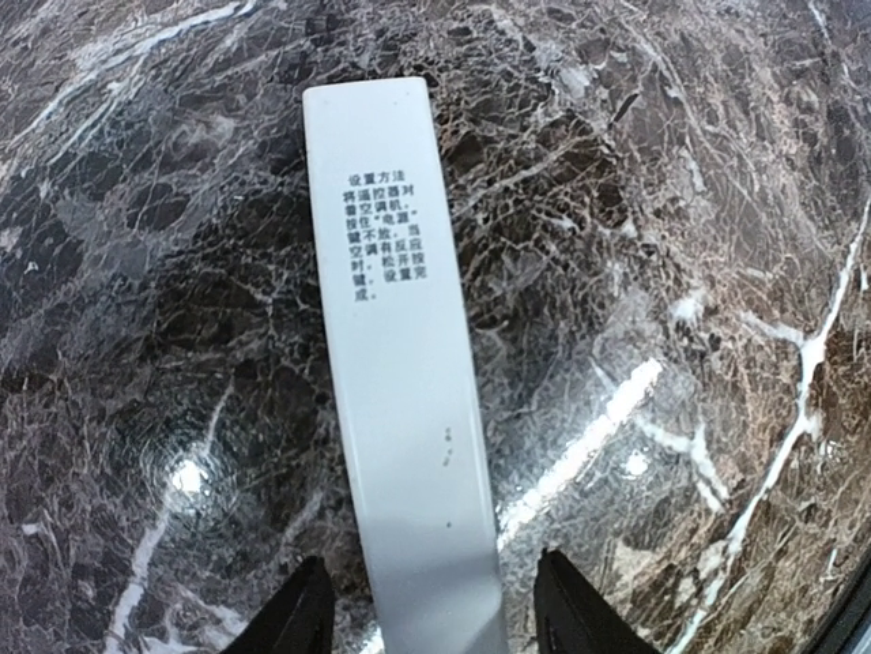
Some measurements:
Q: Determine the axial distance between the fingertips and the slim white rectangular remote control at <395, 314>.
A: approximately 0.9 inches
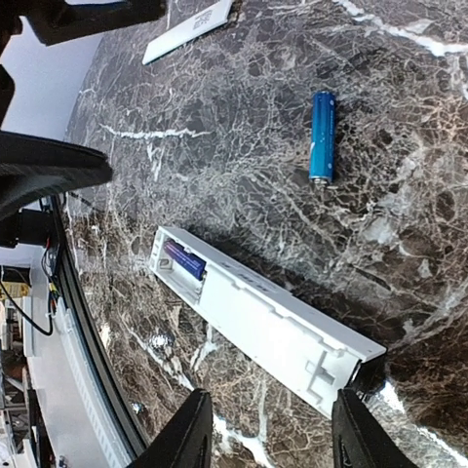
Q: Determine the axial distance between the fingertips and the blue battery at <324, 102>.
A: approximately 3.6 inches
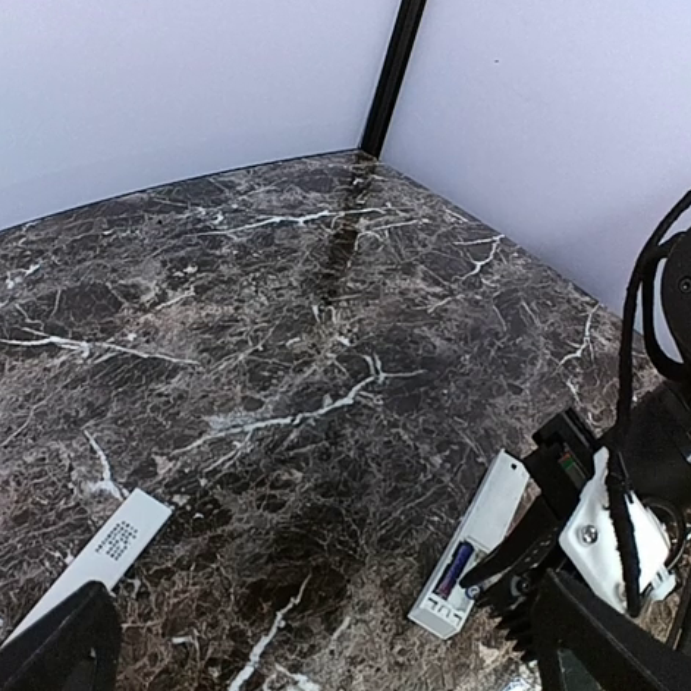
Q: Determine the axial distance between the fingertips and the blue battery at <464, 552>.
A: approximately 6.0 inches
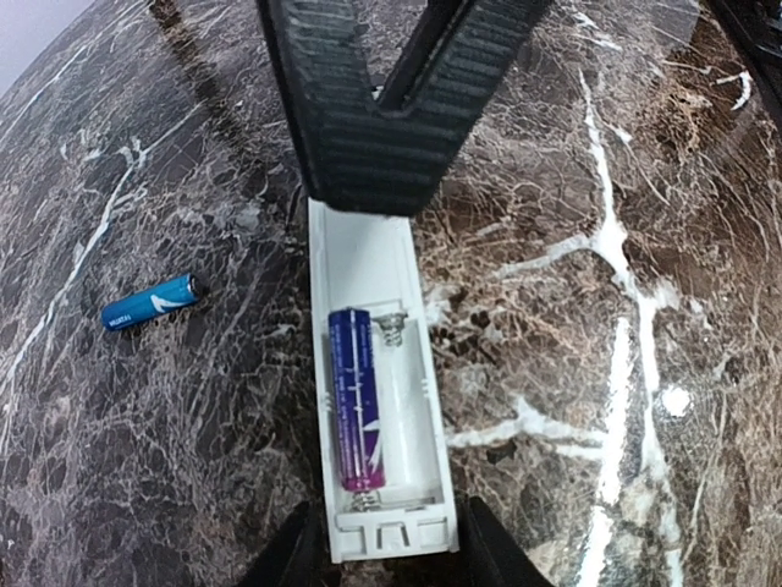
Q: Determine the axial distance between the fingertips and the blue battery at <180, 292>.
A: approximately 2.4 inches
